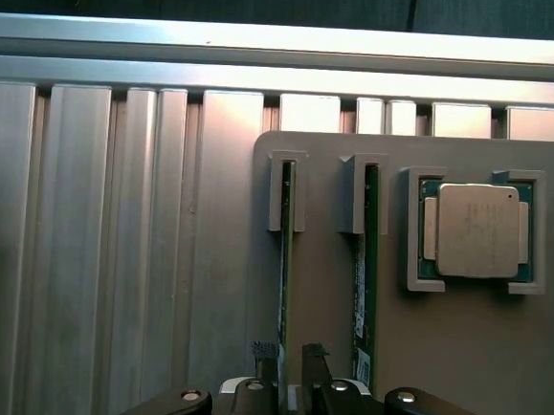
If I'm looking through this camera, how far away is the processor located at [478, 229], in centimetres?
17.3 centimeters

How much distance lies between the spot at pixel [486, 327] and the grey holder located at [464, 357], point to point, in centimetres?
1.8 centimeters

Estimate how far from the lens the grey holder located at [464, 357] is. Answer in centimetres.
18.4 centimeters

